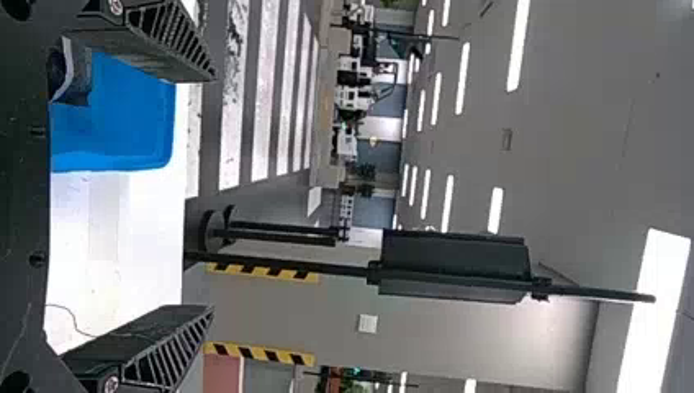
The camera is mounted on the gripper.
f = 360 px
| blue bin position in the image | [121, 121] |
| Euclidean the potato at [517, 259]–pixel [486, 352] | not in the image |
